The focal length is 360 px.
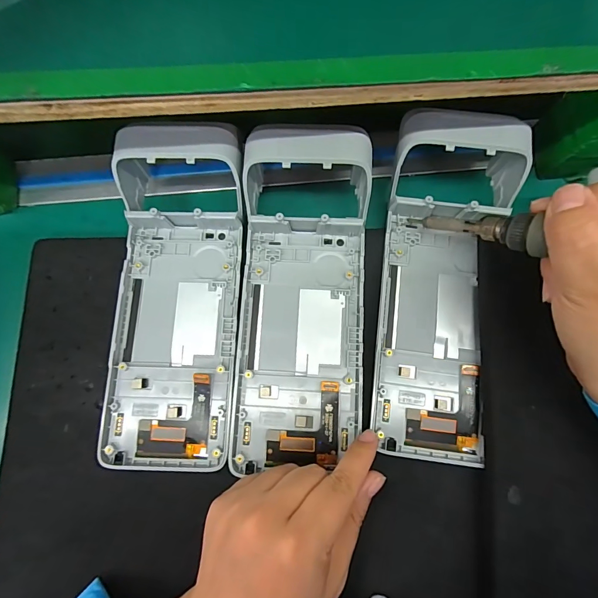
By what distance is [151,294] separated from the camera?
0.24 m

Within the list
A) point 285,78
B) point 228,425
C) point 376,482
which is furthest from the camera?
point 228,425

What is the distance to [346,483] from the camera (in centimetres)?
17.8

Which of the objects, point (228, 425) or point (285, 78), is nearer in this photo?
point (285, 78)

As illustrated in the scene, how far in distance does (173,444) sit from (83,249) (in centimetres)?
14.7

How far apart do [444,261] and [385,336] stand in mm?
68

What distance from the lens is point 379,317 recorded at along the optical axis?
23.6 centimetres

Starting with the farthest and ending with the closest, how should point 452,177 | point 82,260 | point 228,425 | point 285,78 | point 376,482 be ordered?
point 452,177 → point 82,260 → point 228,425 → point 376,482 → point 285,78

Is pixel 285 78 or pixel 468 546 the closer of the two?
pixel 285 78

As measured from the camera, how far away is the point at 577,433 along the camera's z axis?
210 millimetres

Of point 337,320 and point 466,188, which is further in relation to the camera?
point 466,188

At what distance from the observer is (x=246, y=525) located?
161mm

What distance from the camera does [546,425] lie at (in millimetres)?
209

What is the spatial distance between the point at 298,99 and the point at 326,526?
20.4cm

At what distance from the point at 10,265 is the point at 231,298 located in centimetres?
18.5

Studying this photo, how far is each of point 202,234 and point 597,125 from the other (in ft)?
0.86

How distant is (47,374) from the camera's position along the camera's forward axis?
0.762ft

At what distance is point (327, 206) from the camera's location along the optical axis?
0.892 ft

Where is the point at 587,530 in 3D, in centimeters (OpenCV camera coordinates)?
(16.5, 13.2, 20.3)

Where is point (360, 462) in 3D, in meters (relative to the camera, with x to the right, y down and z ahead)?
(0.033, 0.087, 0.190)

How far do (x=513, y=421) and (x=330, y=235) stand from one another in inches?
6.37

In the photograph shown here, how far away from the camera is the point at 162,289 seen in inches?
9.54

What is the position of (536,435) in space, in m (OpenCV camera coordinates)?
(0.139, 0.080, 0.208)
